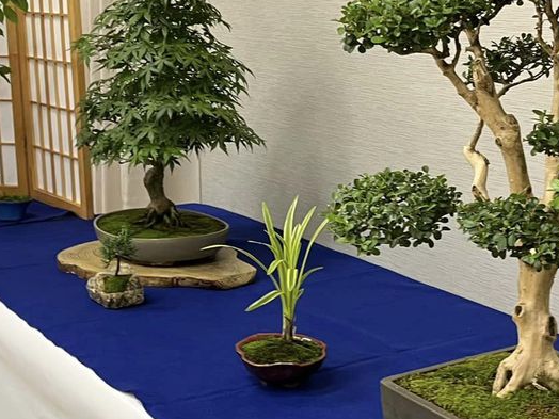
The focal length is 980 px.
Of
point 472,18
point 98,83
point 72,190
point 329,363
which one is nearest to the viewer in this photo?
point 472,18

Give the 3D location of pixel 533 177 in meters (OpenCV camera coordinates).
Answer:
(0.45, -0.06, 1.70)

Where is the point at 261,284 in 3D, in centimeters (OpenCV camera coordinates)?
(-3, 15, 198)

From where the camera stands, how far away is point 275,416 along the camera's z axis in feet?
4.47

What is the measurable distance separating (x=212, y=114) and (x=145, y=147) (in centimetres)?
15

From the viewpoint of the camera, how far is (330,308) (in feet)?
5.93

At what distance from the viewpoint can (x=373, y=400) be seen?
1403 mm

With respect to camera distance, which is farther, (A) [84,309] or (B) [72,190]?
(B) [72,190]

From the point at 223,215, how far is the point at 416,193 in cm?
149

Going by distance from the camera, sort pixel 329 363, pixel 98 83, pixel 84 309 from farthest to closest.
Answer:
pixel 98 83 → pixel 84 309 → pixel 329 363

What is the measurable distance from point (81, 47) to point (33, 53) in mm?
711

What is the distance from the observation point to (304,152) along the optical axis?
230cm

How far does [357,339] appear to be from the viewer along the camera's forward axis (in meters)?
1.64

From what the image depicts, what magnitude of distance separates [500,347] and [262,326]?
417 millimetres

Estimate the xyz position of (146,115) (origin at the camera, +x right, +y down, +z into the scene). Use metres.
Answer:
(-0.26, -0.19, 1.99)

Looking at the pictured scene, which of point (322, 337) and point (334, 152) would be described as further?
point (334, 152)

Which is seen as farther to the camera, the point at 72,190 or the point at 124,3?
the point at 72,190

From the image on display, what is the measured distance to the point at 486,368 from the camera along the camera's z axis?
1.17 meters

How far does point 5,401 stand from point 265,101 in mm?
983

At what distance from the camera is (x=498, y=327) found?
166cm

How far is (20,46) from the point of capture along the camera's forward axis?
2.77 meters

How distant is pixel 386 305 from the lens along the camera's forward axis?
182 cm

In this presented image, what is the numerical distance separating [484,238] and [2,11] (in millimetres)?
1812
